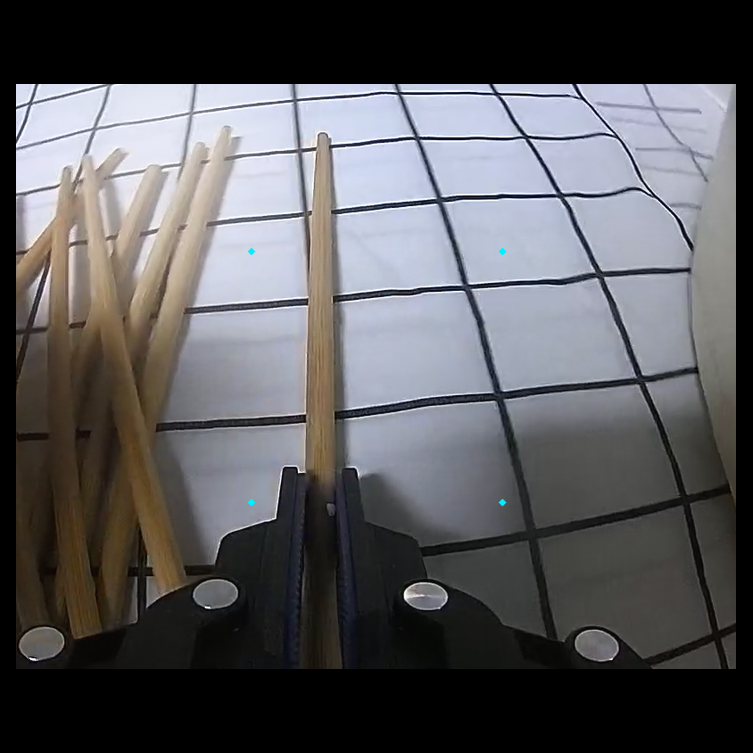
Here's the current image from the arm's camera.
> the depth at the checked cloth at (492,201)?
7.4 inches, roughly.
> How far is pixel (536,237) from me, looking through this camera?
Depth: 7.0 inches.
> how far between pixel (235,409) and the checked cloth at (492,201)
Around 4.6 inches.
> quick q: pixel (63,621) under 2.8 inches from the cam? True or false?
False
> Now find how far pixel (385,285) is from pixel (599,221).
Somewhere around 3.4 inches.
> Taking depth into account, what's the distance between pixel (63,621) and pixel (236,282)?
The distance is about 4.4 inches.
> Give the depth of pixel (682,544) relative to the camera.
Its depth is about 4.9 inches.
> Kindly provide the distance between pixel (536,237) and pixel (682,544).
Around 4.3 inches.
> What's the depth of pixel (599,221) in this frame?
7.2 inches or so.
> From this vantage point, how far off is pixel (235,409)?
It's about 5.6 inches away.
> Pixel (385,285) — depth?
I'd estimate 6.5 inches.
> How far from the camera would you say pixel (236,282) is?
The depth is 6.5 inches.
